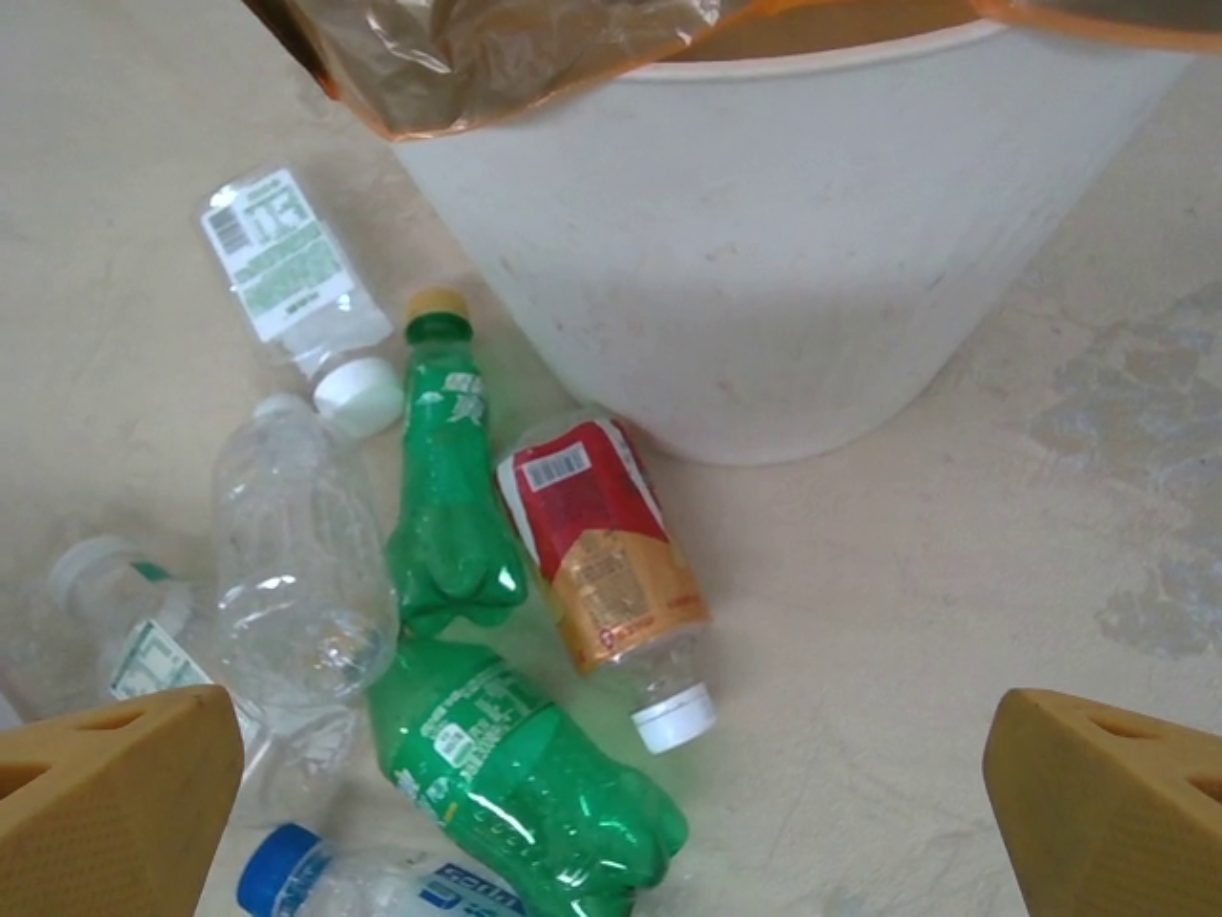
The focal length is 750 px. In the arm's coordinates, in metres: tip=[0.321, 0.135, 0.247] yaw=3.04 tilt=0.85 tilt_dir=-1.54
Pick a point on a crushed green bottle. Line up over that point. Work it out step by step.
Crushed green bottle: pixel (516, 765)
Spot straight below the gripper: (694, 737)
Offset right in the picture ≈ -0.062 m
Offset up in the picture ≈ -0.009 m
Picture right, in the arm's axes = (cos(yaw), sin(yaw)) = (cos(3.04), sin(3.04)) = (-0.995, 0.101)
Picture up, in the arm's axes = (-sin(yaw), cos(yaw)) = (-0.101, -0.995)
Move = offset right · picture right + offset up · picture up = -0.062 · (-0.995, 0.101) + (-0.009) · (-0.101, -0.995) = (0.063, 0.003) m
New position = tip + move = (0.321, 0.135) + (0.063, 0.003) = (0.384, 0.138) m
Distance to move = √(0.063² + 0.003²) = 0.063 m
Lined up already (within 0.02 m)? 0.063 ≥ 0.02, so no
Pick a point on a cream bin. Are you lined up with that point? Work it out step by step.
Cream bin: pixel (802, 249)
Spot straight below the gripper: (694, 737)
Offset right in the picture ≈ 0.035 m
Offset up in the picture ≈ 0.098 m
Picture right, in the arm's axes = (cos(yaw), sin(yaw)) = (cos(3.04), sin(3.04)) = (-0.995, 0.101)
Picture up, in the arm's axes = (-sin(yaw), cos(yaw)) = (-0.101, -0.995)
Move = offset right · picture right + offset up · picture up = 0.035 · (-0.995, 0.101) + 0.098 · (-0.101, -0.995) = (-0.045, -0.094) m
New position = tip + move = (0.321, 0.135) + (-0.045, -0.094) = (0.276, 0.041) m
Distance to move = √((-0.045)² + (-0.094)²) = 0.104 m
Lined up (within 0.02 m)? 0.104 ≥ 0.02, so no
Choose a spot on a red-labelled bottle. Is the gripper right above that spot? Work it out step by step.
Red-labelled bottle: pixel (602, 554)
Spot straight below the gripper: (694, 737)
Offset right in the picture ≈ -0.031 m
Offset up in the picture ≈ 0.064 m
Picture right, in the arm's axes = (cos(yaw), sin(yaw)) = (cos(3.04), sin(3.04)) = (-0.995, 0.101)
Picture up, in the arm's axes = (-sin(yaw), cos(yaw)) = (-0.101, -0.995)
Move = offset right · picture right + offset up · picture up = -0.031 · (-0.995, 0.101) + 0.064 · (-0.101, -0.995) = (0.024, -0.067) m
New position = tip + move = (0.321, 0.135) + (0.024, -0.067) = (0.345, 0.068) m
Distance to move = √(0.024² + (-0.067)²) = 0.071 m
Lined up (within 0.02 m)? 0.071 ≥ 0.02, so no
